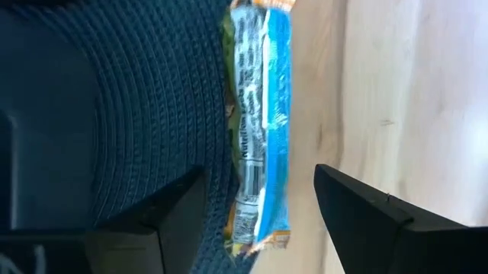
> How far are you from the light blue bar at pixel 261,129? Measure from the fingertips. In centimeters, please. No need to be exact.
2 centimeters
